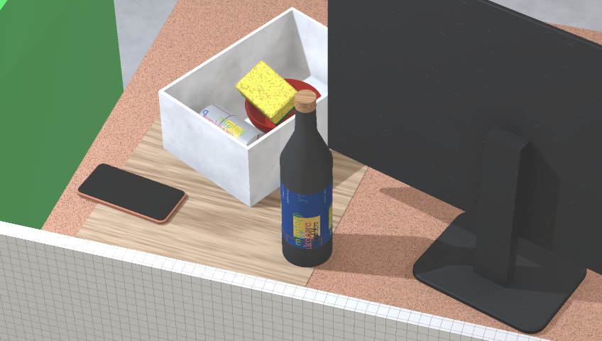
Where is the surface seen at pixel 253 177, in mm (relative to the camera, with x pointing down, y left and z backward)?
(10, 73, -2468)

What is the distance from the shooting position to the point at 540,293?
235.1cm

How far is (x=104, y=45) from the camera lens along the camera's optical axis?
123.13 inches

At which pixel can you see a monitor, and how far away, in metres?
[478,141], 2.255 metres

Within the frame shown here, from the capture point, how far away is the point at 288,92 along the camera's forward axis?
256.1 centimetres

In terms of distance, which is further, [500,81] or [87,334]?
[500,81]

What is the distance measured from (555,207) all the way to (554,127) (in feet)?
0.460

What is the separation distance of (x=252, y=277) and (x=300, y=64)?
931 millimetres

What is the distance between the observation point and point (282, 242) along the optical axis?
7.905 feet

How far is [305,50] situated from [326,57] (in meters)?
0.049

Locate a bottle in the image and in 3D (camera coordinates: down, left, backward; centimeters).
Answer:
(306, 189), at (2.7, -0.8, -229.8)

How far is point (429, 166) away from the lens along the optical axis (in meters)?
2.347

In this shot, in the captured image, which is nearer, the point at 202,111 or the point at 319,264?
the point at 319,264

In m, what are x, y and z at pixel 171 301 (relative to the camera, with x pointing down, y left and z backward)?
(0.155, 0.153, -1.906)

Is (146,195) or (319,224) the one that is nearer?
(319,224)

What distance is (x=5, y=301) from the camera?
2002 mm

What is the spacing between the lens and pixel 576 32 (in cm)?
282.0

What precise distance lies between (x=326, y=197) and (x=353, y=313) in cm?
51.9

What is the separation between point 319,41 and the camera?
104.95 inches
